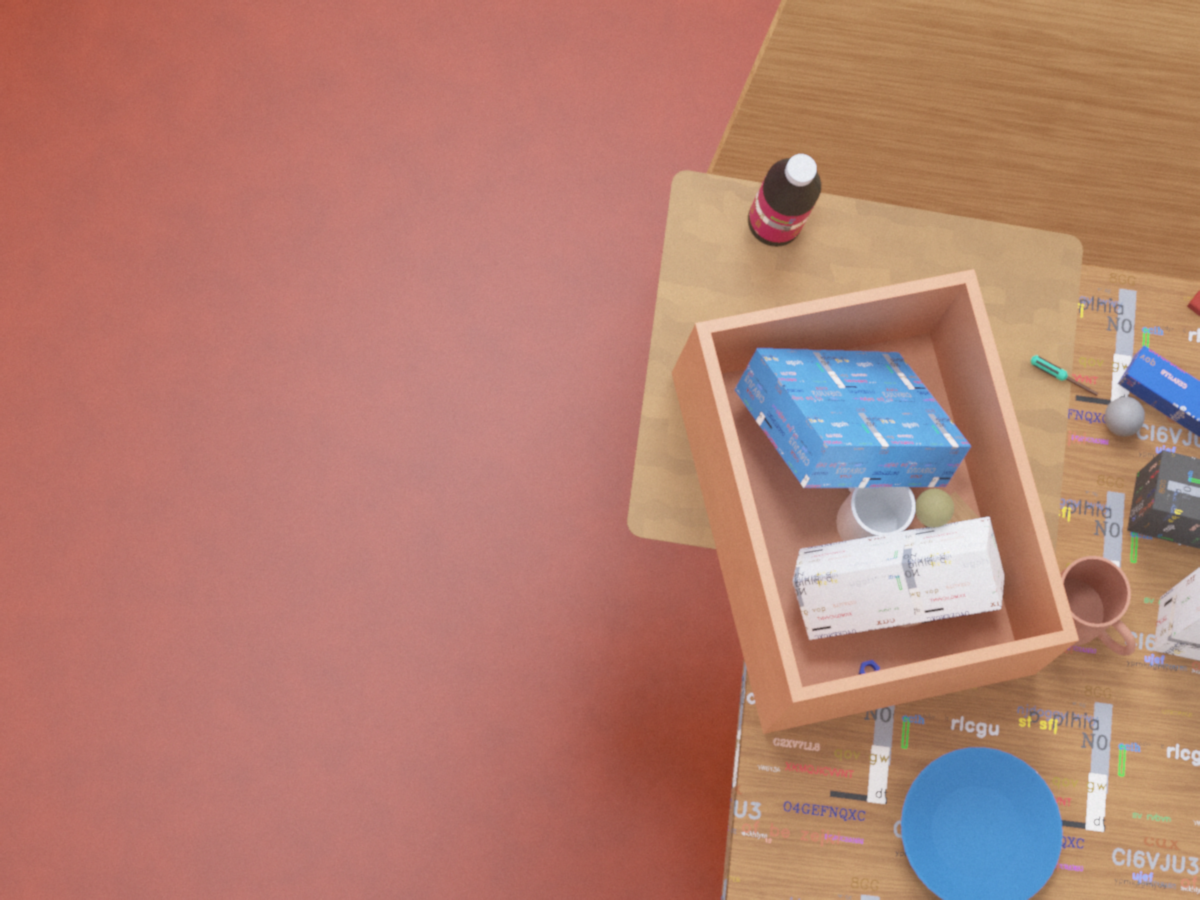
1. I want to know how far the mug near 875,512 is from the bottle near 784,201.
0.34 m
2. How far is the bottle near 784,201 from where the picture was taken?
3.21 m
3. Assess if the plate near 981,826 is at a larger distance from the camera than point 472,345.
No
